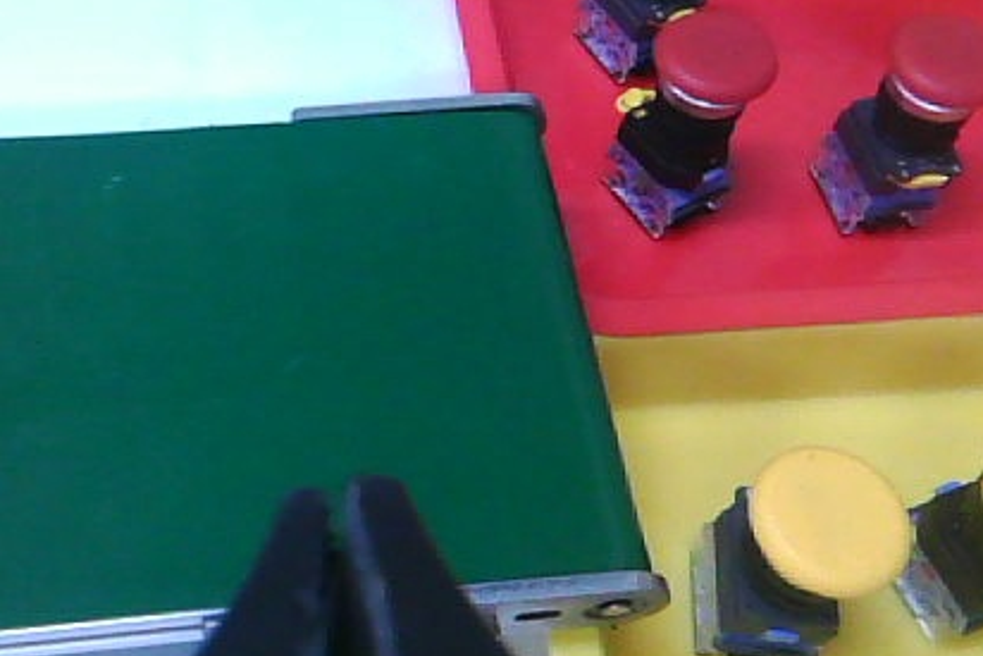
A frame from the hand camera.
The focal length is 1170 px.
Would you say the green belt at (58, 366) is left or right of the gripper?
[A] left
[B] right

A

Where's the red tray at (821, 225) relative to the claw, left or right?
[A] right
[B] left

A

Need to know: does aligning with the yellow tray at (676, 428) require a leftward move of the jaws?
[A] Yes
[B] No

B

How far forward must the end effector still travel before its fingertips draw level with the red tray at (821, 225)?
[A] 305 millimeters
[B] 185 millimeters

A

